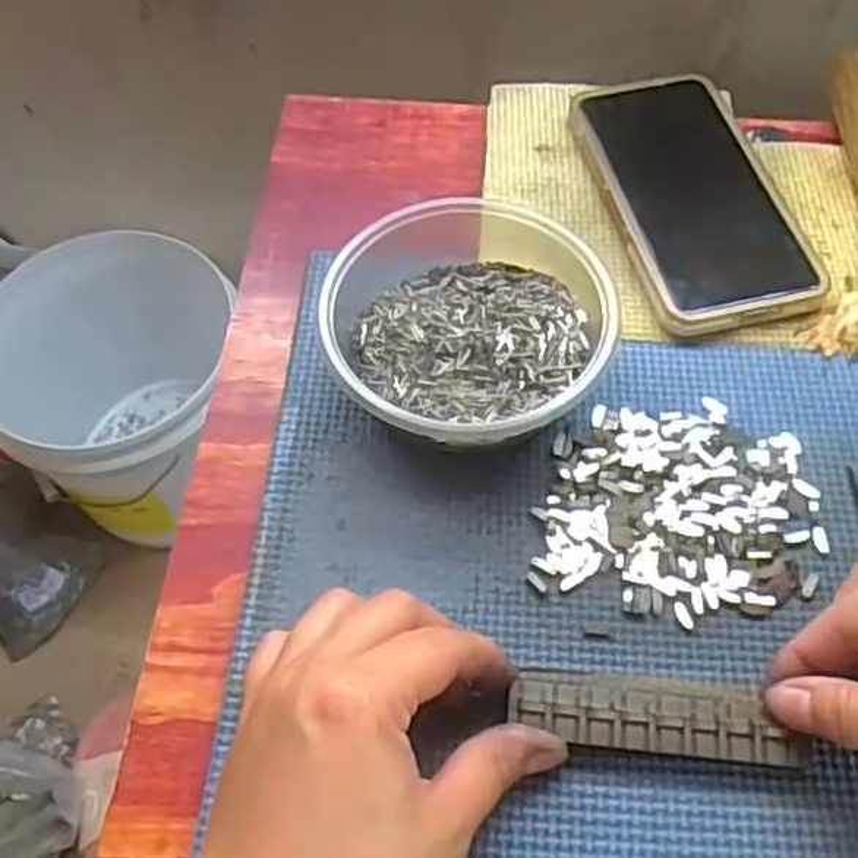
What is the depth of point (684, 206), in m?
0.418
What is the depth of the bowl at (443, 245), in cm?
36.3
